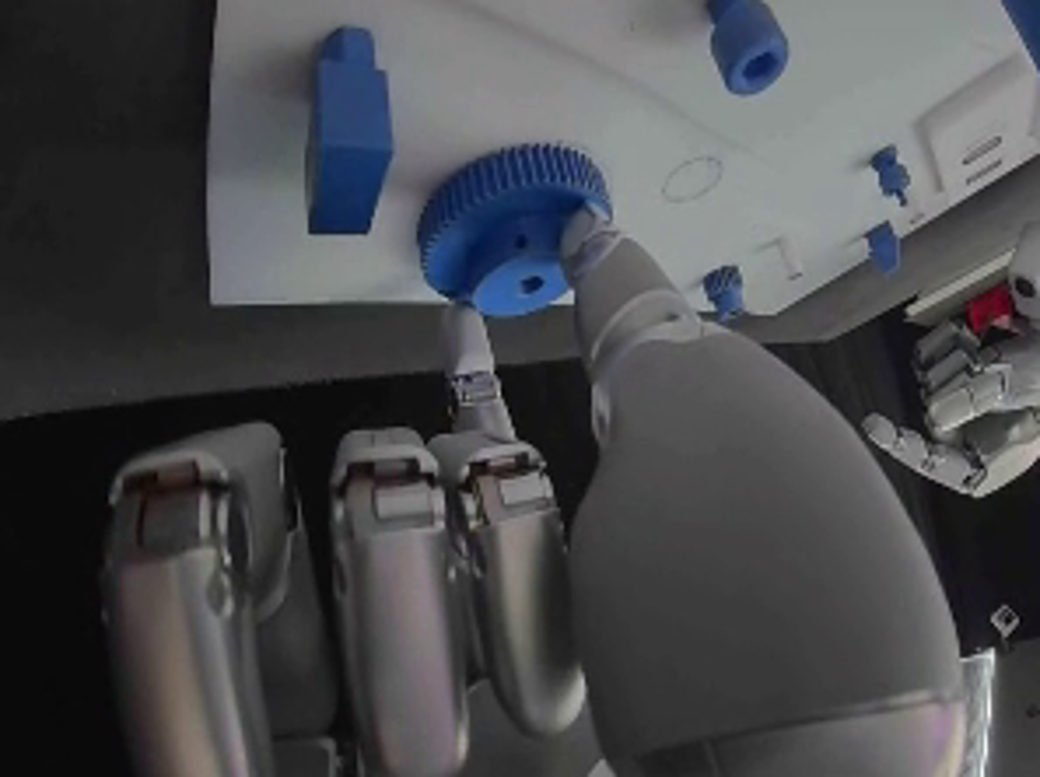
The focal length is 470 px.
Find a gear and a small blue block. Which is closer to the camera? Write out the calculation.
Gear: at (512, 222), depth ≈ 13.0 cm
Small blue block: at (344, 127), depth ≈ 6.8 cm
Compare the depths: 6.8 < 13.0
Answer: small blue block
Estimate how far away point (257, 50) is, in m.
0.067
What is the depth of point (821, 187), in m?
0.200
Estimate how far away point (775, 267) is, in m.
0.290
